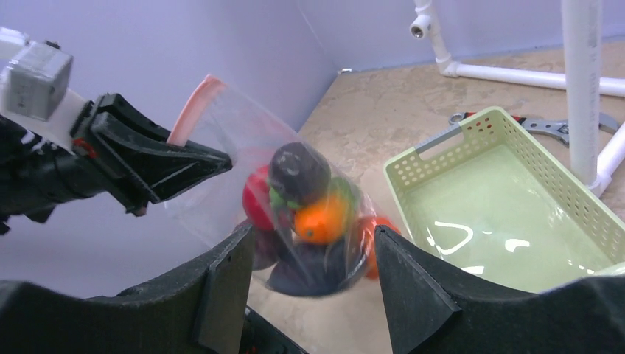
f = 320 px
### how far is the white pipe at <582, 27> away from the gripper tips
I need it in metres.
0.291 metres in a straight line.

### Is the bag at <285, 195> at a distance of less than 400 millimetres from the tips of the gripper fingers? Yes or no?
yes

